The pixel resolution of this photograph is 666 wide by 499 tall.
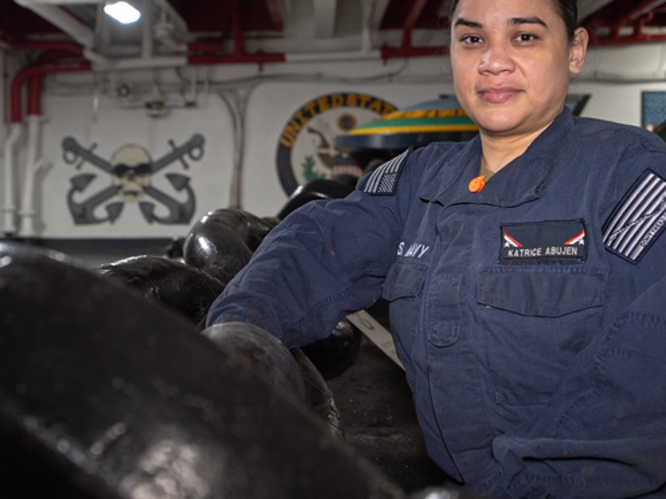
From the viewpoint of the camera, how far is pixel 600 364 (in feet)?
3.25

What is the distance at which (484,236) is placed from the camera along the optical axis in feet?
3.67

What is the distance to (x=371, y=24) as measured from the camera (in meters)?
9.12

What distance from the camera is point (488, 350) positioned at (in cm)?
107

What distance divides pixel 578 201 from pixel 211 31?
8.70 m

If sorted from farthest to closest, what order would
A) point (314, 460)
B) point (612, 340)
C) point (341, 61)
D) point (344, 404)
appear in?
point (341, 61) → point (344, 404) → point (612, 340) → point (314, 460)

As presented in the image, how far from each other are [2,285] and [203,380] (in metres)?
0.13

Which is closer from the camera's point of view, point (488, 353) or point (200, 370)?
point (200, 370)

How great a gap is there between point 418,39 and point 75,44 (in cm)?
438

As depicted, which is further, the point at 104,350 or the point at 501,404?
the point at 501,404

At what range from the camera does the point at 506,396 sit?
1071 mm

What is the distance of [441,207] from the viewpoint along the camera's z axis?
1224mm

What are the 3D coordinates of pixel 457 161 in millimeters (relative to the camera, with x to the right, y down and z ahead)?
(212, -152, 1299)

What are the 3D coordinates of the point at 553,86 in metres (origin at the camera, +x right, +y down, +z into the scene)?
(0.34, -0.26, 1.18)

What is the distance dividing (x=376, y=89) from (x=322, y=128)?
0.85 meters

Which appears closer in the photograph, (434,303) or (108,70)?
(434,303)

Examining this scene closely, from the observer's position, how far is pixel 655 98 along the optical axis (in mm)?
9438

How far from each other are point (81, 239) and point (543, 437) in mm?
9629

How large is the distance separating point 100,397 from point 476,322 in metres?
0.76

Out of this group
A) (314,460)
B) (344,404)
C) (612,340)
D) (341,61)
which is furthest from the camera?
(341,61)

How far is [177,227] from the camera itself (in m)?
9.84

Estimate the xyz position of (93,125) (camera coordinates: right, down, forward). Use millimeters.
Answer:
(-3171, -1643, 9823)

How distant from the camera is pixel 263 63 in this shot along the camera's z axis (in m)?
9.58
